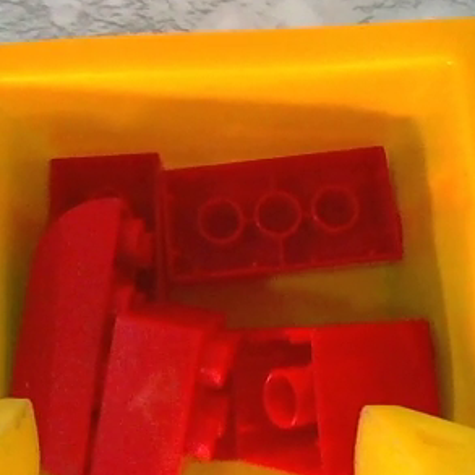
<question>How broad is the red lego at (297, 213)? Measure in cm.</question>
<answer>It measures about 3.1 cm.</answer>
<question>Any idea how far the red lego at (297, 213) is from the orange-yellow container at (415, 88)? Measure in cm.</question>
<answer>I get 5.3 cm.</answer>
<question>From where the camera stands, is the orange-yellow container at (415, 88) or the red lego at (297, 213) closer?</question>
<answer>I'd say the orange-yellow container.</answer>
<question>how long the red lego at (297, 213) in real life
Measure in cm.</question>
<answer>I'd guess 6.4 cm.</answer>
